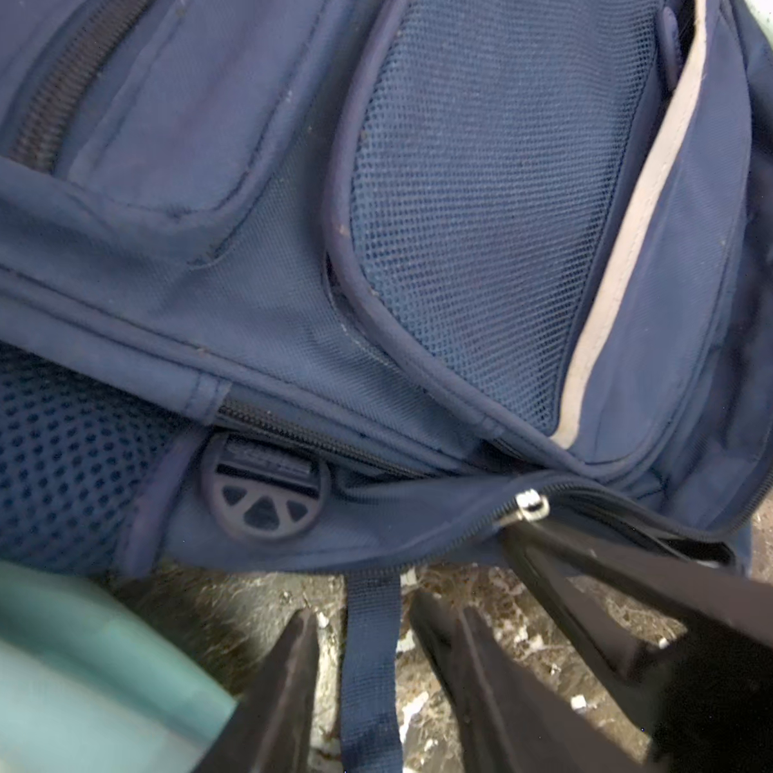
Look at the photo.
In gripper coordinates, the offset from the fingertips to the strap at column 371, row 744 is 0 in left, 4 in down and 1 in forward.
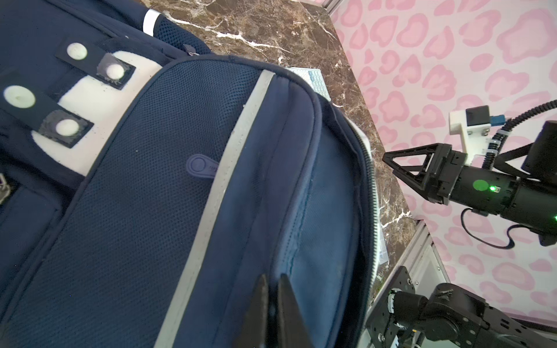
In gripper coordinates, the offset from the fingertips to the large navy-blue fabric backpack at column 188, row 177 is 2 in left, 1 in up and 2 in forward.
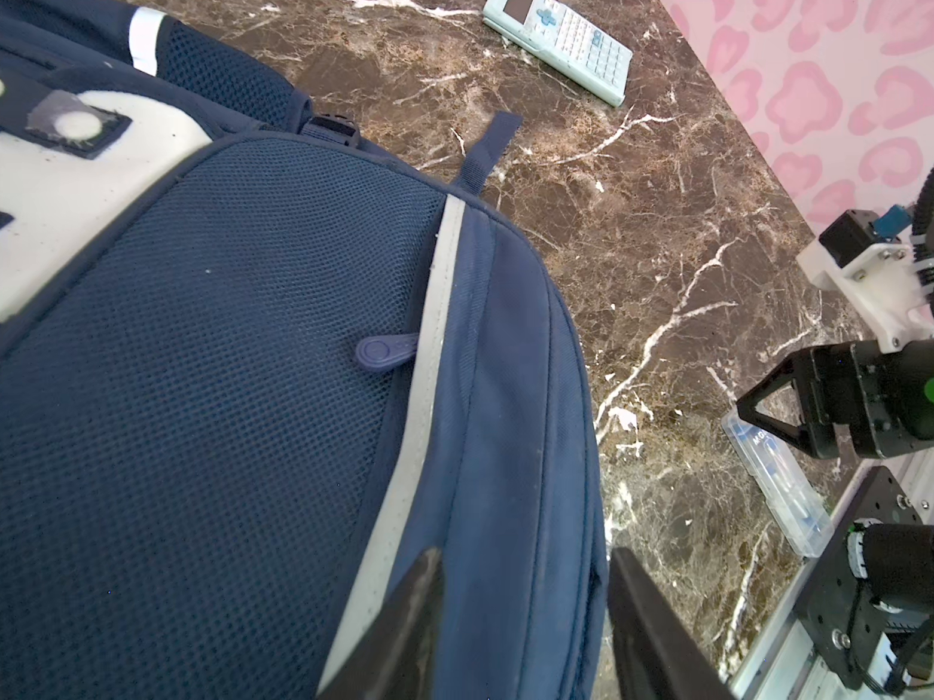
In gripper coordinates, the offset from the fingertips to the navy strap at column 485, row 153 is 1 in left, 3 in up and 12 in forward.
